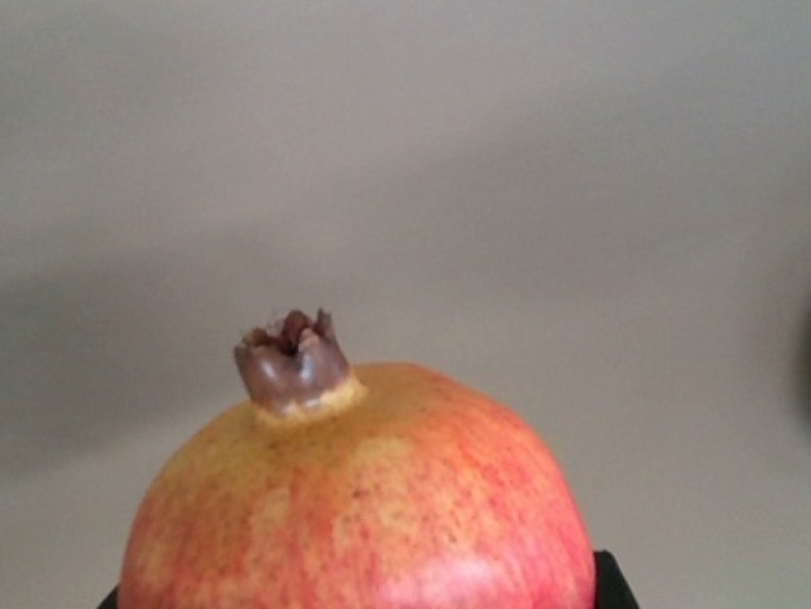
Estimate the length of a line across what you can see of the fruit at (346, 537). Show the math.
True size ~ 7.3 cm
Opposite edges: (130, 537), (586, 537)
Size in pixels = 586 - 130 = 456 px
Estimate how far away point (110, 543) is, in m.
0.32
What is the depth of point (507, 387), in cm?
35.5
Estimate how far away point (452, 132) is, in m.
0.29
